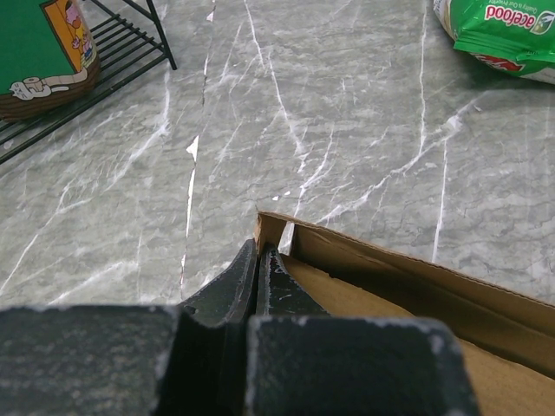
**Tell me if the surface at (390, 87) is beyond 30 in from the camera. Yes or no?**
no

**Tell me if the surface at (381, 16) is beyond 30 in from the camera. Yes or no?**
no

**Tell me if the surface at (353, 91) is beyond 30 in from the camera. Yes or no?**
no

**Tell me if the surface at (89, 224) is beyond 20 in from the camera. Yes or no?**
no

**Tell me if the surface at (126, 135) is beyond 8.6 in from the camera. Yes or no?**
yes

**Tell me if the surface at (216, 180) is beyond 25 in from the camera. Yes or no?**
no

